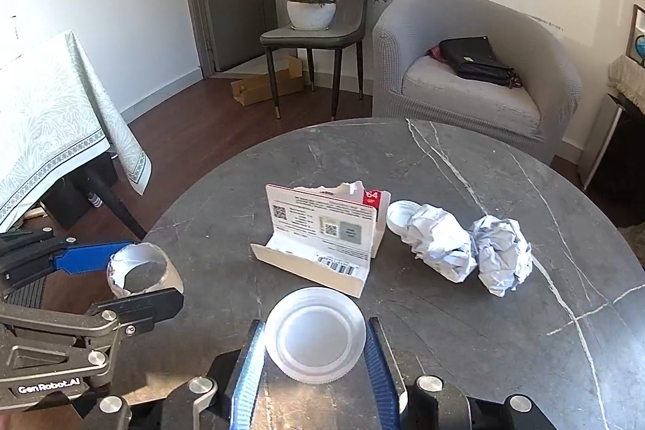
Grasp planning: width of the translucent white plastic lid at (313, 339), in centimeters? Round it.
approx. 4 centimeters

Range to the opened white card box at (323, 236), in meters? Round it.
approx. 0.20 meters

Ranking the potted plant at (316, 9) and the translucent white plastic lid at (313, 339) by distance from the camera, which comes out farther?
the potted plant

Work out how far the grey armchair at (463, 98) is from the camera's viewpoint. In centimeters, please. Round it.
approx. 81 centimeters

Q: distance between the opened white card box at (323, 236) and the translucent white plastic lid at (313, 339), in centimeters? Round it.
approx. 10 centimeters

